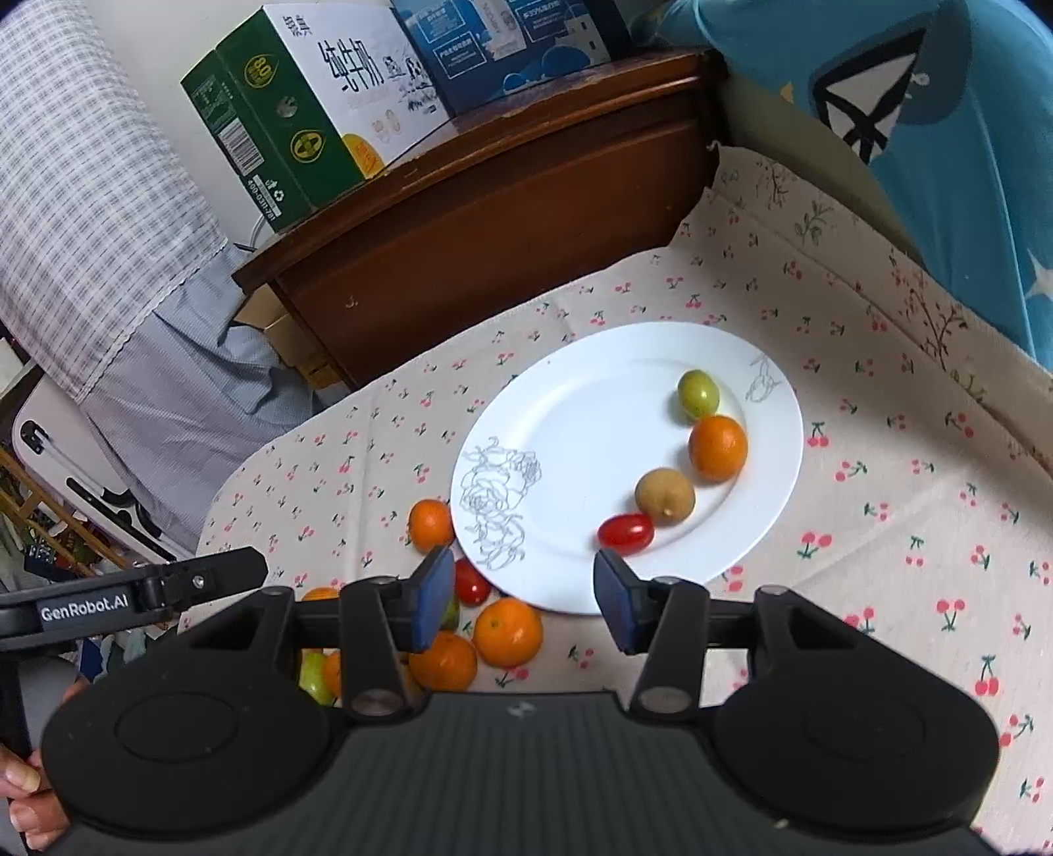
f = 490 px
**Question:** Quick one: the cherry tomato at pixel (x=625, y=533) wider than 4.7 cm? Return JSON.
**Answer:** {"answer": false}

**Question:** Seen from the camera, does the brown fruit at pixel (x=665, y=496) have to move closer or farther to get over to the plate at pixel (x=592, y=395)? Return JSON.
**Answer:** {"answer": "farther"}

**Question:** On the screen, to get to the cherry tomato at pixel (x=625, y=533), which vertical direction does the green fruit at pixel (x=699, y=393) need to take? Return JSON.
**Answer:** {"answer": "down"}

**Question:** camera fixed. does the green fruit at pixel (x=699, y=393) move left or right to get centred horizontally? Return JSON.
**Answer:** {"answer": "left"}

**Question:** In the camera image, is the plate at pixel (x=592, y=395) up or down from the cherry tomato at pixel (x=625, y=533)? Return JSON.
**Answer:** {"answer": "up"}

